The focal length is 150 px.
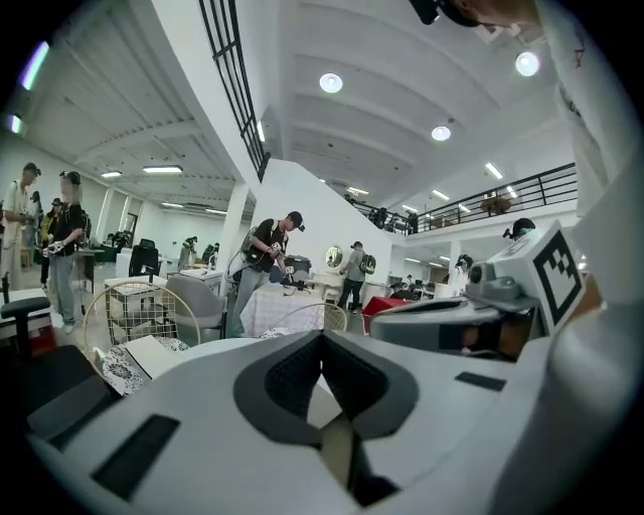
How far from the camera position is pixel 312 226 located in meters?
3.650

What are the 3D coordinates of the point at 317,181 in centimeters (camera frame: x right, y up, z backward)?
(-13.6, 198.7, -372.8)

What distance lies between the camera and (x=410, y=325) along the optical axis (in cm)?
9.3

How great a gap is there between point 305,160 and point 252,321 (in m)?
4.363

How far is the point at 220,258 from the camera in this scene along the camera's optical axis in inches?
95.65

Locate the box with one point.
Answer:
(337,447)

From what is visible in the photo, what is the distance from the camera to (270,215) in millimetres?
3453

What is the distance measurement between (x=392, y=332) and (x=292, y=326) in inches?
47.12

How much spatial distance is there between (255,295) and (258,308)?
110 millimetres

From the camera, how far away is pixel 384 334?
4.09 inches

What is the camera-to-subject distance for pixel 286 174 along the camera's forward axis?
3563mm

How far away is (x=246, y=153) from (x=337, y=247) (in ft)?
9.385

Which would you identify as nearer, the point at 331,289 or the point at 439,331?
the point at 439,331

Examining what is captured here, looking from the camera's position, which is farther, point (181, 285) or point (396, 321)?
point (181, 285)

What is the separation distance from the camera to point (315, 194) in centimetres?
370.2

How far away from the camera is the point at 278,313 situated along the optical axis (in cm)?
115.2

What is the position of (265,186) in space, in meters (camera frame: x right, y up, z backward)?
(-1.425, 1.762, -3.445)
